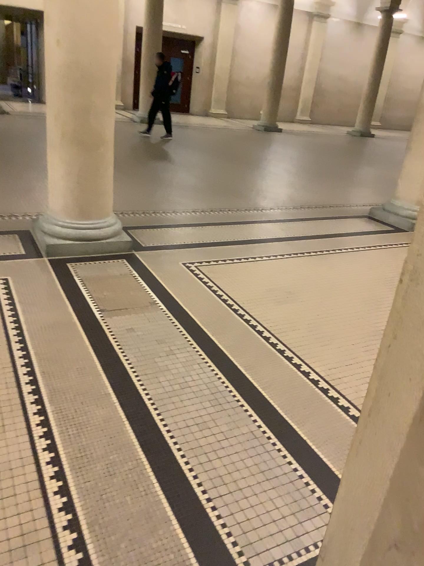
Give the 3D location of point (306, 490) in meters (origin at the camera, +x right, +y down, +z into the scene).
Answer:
(0.38, 0.86, 1.89)

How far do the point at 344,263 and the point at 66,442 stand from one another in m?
3.16

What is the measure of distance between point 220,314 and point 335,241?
219 centimetres

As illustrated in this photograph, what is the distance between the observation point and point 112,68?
3.59 metres

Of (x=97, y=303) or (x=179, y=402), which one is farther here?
(x=97, y=303)

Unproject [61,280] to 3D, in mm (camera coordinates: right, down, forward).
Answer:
(-1091, 29, 3434)

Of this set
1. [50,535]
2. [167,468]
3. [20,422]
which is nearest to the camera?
[50,535]

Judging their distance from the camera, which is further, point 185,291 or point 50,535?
point 185,291

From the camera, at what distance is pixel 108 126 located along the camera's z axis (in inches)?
148

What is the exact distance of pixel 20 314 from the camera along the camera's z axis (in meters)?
2.90

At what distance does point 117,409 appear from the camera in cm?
222

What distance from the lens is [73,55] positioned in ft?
11.2

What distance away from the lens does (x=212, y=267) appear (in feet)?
13.2

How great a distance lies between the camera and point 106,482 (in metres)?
1.82

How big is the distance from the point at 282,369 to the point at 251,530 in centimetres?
111

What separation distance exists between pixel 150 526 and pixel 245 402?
0.84 m

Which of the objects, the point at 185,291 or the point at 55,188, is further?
the point at 55,188

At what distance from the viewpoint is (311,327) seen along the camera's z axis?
3193 millimetres

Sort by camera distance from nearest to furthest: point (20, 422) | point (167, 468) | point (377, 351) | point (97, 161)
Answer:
1. point (377, 351)
2. point (167, 468)
3. point (20, 422)
4. point (97, 161)

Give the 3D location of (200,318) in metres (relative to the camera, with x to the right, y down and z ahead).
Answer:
(-0.07, 0.28, 3.15)

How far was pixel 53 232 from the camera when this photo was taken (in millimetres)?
3891

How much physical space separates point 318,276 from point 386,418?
3.22 m

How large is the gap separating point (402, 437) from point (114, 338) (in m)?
2.25
